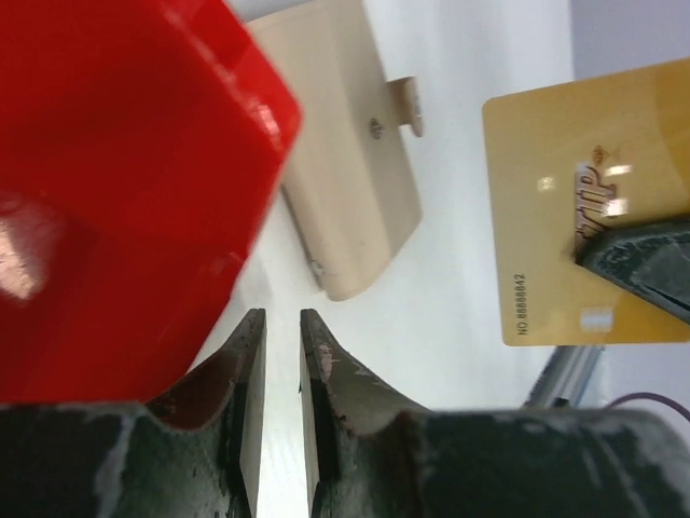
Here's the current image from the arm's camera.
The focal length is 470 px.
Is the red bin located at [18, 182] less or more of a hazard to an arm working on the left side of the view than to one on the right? More.
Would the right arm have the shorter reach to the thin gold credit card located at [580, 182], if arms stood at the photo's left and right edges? Yes.
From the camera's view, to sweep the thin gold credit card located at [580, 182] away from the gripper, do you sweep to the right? Yes.
